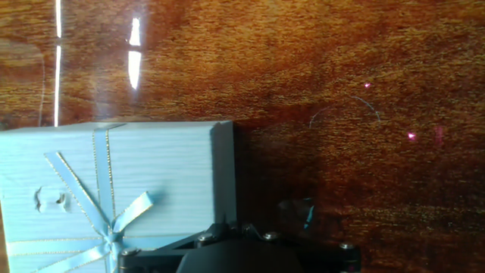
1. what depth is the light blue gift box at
22.8 centimeters
